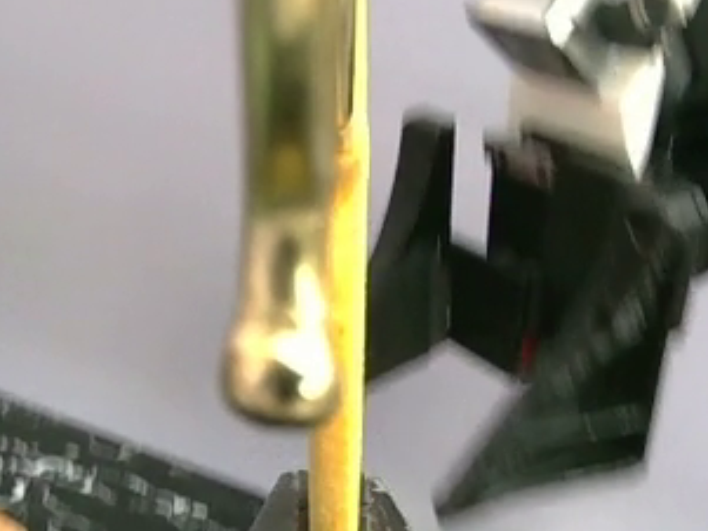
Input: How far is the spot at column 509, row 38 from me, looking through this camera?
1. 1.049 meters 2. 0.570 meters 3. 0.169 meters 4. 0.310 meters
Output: 4.
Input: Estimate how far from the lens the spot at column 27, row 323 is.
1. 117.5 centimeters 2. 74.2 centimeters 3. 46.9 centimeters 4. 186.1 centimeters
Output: 2.
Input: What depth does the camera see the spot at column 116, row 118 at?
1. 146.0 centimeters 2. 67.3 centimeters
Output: 2.
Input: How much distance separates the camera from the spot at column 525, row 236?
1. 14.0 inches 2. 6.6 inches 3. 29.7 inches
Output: 1.
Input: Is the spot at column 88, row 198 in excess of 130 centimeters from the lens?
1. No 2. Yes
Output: 1.
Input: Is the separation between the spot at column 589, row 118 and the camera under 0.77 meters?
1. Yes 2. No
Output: 1.
